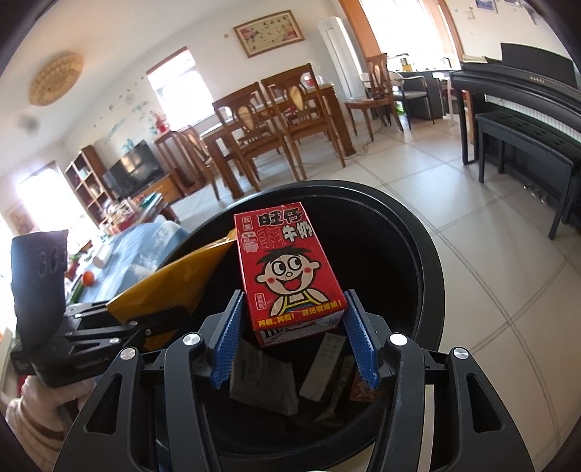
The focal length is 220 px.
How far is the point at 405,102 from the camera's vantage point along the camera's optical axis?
208.5cm

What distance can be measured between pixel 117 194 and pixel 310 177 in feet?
11.831

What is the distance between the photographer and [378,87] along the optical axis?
2.091m

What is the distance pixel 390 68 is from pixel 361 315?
10.749 ft

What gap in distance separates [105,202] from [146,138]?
1523 mm

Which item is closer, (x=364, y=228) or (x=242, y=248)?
(x=242, y=248)

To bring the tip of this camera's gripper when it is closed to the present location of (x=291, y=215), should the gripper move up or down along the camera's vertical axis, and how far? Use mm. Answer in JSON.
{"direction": "up", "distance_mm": 54}

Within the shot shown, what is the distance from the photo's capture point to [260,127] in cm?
183.6

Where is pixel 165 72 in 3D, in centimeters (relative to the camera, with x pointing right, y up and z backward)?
(-208.7, 281.3, -248.5)

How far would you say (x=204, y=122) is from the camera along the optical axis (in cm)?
314.6

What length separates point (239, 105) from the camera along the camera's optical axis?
1540 mm

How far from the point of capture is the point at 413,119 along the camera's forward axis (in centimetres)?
242.5

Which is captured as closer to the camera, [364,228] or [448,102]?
[364,228]

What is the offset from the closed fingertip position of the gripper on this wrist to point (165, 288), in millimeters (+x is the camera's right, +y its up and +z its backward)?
(-98, 0, -22)

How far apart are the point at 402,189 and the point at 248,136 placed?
1.360 meters

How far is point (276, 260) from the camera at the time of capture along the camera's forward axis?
0.128 meters

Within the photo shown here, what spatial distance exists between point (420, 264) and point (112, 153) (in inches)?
189.04

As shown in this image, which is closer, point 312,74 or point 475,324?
point 475,324

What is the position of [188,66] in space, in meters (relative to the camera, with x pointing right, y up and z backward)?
(-1.661, 2.847, -2.523)

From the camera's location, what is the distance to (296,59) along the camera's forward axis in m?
2.708

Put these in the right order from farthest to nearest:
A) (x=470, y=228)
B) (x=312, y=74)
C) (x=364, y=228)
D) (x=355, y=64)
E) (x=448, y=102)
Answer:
(x=355, y=64)
(x=448, y=102)
(x=312, y=74)
(x=470, y=228)
(x=364, y=228)

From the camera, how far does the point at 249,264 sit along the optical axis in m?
0.127

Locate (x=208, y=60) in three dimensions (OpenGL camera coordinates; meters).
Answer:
(-1.312, 2.904, -2.532)

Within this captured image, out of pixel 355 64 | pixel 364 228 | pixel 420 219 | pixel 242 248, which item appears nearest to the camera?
pixel 242 248

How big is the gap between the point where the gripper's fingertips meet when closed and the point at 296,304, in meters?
0.017

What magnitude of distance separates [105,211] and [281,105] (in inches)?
155.65

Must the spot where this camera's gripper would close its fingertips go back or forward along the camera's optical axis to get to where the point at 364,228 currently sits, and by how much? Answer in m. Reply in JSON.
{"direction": "forward", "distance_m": 0.077}
